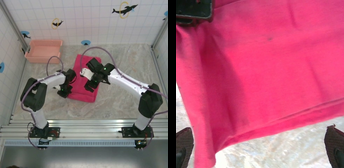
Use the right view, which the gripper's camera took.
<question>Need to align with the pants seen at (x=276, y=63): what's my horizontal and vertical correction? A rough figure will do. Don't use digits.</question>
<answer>Three centimetres right; zero centimetres up</answer>
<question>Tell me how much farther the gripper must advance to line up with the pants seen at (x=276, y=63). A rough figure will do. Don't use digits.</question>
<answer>Sixteen centimetres</answer>
